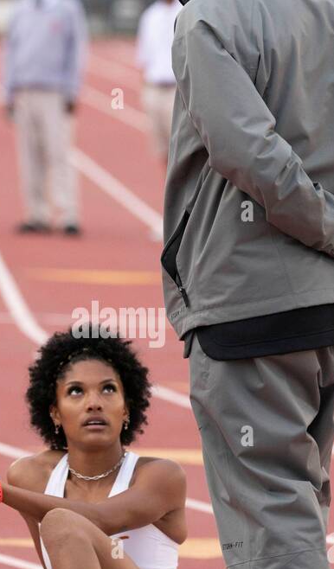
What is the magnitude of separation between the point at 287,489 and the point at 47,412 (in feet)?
3.88

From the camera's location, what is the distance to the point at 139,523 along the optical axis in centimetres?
522

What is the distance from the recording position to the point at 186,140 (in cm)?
454

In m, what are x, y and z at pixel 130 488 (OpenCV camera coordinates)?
(-0.09, 0.51, 5.23)

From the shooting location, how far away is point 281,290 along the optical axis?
4.43 meters

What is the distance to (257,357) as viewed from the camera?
4.42 meters

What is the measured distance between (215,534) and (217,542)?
0.26ft

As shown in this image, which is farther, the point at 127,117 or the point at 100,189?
the point at 127,117

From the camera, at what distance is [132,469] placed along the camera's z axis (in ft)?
17.5

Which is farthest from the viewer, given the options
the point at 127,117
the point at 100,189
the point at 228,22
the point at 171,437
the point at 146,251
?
the point at 127,117

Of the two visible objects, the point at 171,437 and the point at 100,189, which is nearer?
the point at 171,437

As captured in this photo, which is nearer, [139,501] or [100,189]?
[139,501]

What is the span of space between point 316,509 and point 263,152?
0.77 m

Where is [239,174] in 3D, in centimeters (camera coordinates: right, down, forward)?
(15, -23, 434)

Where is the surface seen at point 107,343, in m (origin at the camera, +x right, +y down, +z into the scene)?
(-0.16, 0.16, 5.48)

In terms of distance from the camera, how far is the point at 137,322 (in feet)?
42.9

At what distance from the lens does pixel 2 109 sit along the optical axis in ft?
94.2

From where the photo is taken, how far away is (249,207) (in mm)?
4448

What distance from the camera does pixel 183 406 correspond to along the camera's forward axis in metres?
10.4

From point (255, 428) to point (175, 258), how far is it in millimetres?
438

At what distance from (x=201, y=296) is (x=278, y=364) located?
0.23 metres

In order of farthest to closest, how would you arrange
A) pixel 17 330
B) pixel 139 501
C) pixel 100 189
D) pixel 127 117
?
pixel 127 117
pixel 100 189
pixel 17 330
pixel 139 501

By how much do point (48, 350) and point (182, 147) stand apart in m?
1.09
